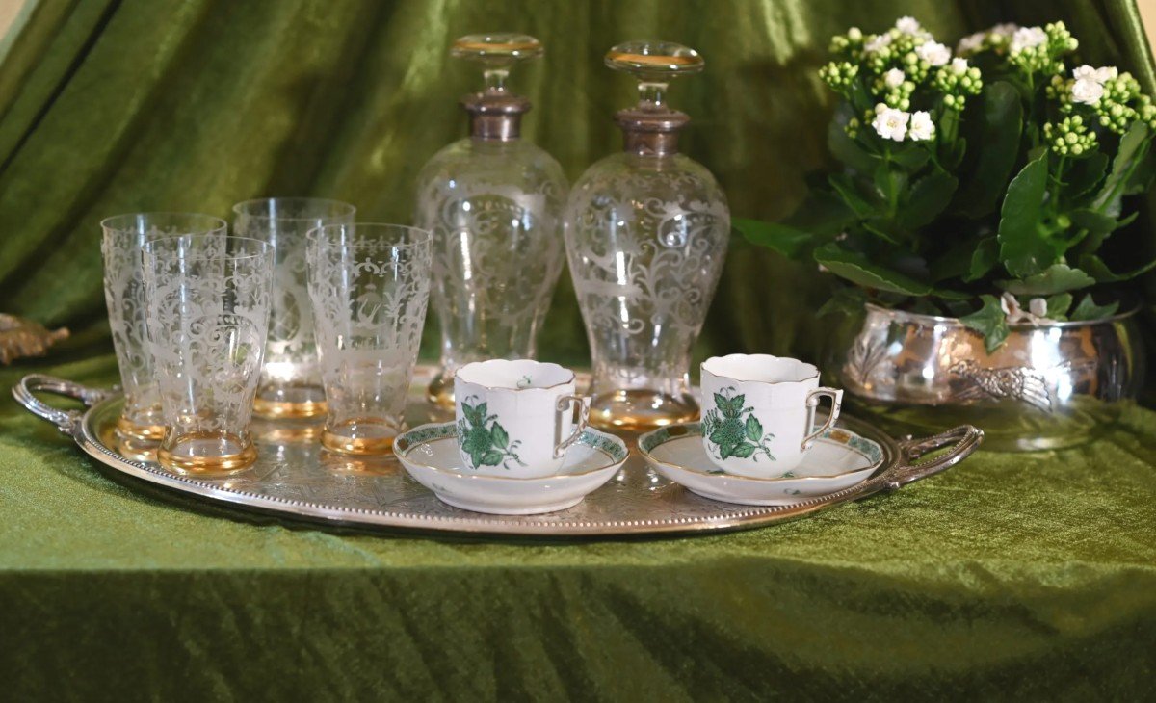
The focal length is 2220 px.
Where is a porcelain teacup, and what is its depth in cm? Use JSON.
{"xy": [761, 413], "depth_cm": 114.3}
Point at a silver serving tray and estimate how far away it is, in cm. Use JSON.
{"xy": [415, 507], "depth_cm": 113.3}
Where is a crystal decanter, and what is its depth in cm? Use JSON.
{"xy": [645, 249], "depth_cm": 127.0}
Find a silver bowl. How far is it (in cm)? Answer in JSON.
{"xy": [992, 384], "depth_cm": 126.9}
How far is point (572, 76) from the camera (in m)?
1.437
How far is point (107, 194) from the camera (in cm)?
143.5
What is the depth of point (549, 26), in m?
1.425
